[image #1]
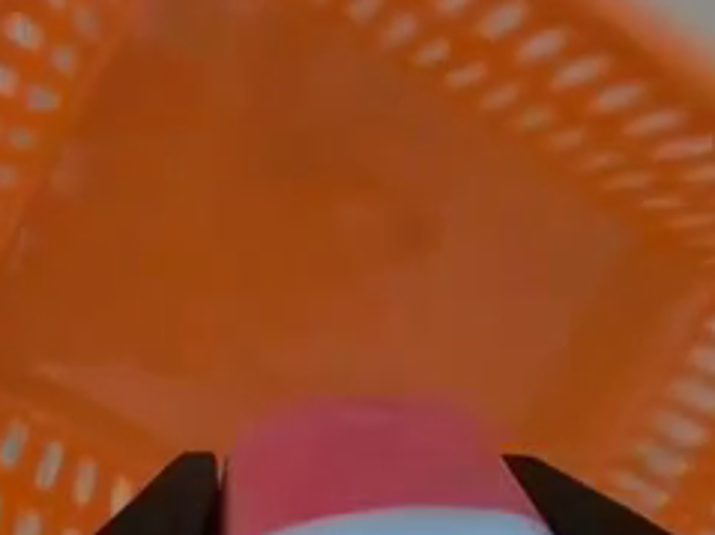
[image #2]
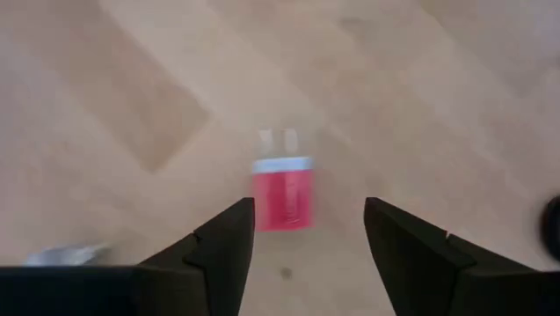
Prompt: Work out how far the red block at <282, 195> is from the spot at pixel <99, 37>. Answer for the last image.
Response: Straight line: 14.3 cm.

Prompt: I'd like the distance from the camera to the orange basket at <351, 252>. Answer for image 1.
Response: It's roughly 17.6 cm from the lens.

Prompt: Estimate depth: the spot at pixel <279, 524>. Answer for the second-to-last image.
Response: It's about 7.2 cm away.

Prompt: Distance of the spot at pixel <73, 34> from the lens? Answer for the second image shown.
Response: Estimated at 16.7 cm.

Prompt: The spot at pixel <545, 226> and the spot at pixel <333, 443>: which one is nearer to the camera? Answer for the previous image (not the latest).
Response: The spot at pixel <333, 443> is closer.

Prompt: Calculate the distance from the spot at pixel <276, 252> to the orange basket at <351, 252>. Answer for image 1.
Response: The distance is about 1.4 cm.

